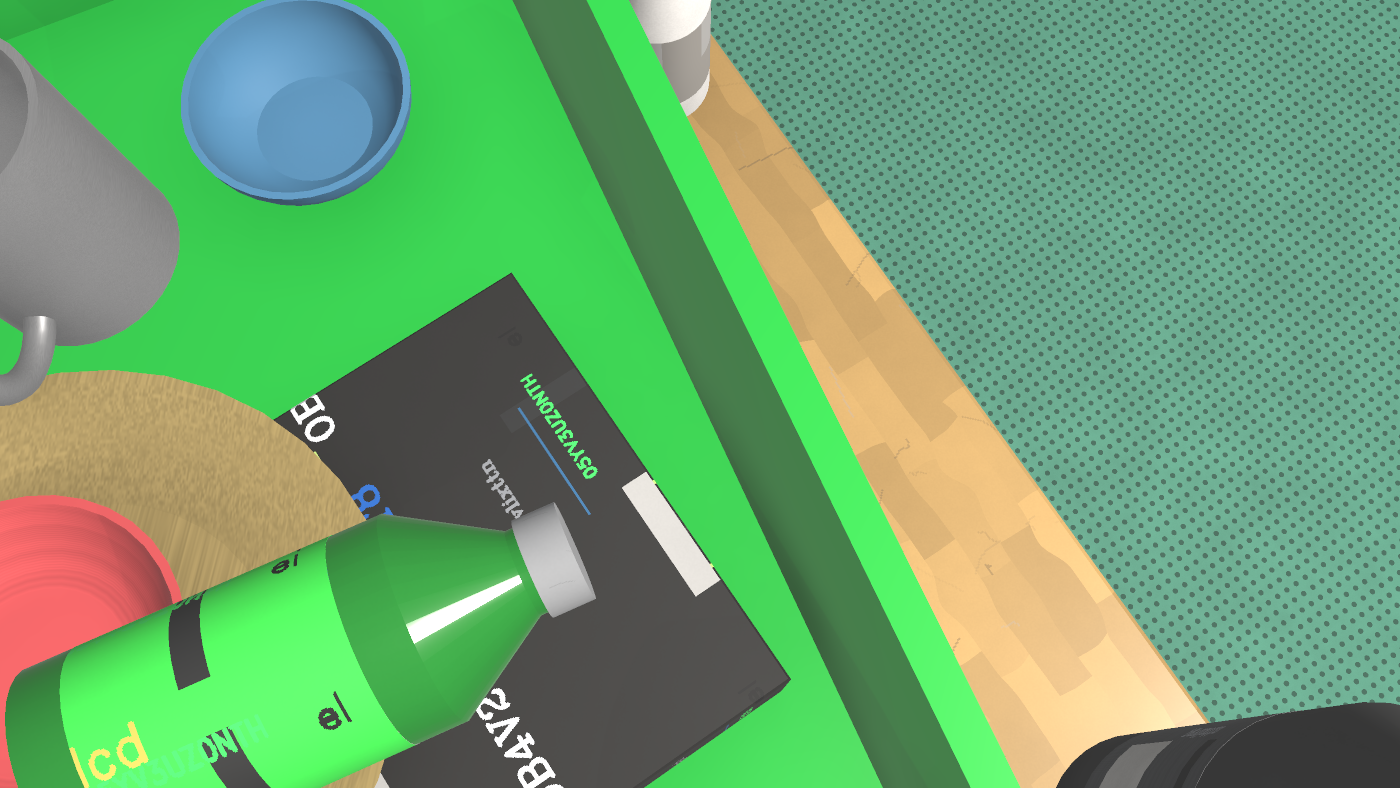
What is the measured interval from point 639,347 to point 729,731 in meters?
0.157

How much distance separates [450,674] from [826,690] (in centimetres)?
20.1

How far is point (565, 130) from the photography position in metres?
0.587

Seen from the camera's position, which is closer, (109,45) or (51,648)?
(51,648)

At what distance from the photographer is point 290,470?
18.03 inches

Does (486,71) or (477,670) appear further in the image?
(486,71)

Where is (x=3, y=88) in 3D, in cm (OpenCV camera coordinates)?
(-22.5, -9.9, 44.0)

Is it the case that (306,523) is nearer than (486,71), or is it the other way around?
(306,523)

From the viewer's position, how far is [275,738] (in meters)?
0.351

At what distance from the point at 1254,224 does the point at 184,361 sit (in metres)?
1.105

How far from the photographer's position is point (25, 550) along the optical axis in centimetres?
45.0

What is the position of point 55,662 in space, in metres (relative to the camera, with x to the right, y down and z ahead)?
(-0.173, 0.072, 0.366)

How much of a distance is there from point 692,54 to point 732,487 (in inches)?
6.86

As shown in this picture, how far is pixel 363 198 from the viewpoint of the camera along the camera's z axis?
577 mm

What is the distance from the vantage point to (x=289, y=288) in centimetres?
56.6

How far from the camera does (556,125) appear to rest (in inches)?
23.13

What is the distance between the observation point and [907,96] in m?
1.383
